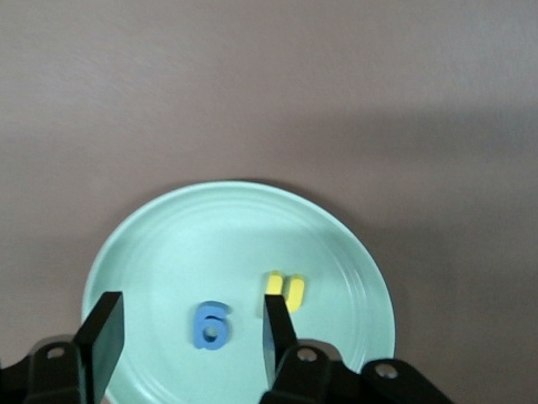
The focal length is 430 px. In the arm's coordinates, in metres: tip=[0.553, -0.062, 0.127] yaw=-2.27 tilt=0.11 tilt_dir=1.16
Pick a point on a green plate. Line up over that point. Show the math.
Green plate: pixel (207, 241)
Going straight down, the gripper lands at: (224, 236)
Offset right in the image ≈ -0.011 m
Offset up in the image ≈ -0.004 m
Image right, in the arm's axes = (cos(yaw), sin(yaw)) = (cos(-2.27), sin(-2.27)) = (-0.644, -0.765)
Image up, in the arm's axes = (-sin(yaw), cos(yaw)) = (0.765, -0.644)
Move = offset right × image right + offset up × image up = -0.011 × (-0.644, -0.765) + (-0.004) × (0.765, -0.644) = (0.004, 0.011) m
Goal = tip + move = (0.553, -0.062) + (0.004, 0.011) = (0.557, -0.051) m
Distance to move = √(0.004² + 0.011²) = 0.012 m
Already lined up (within 0.02 m)? 0.012 < 0.02, so yes
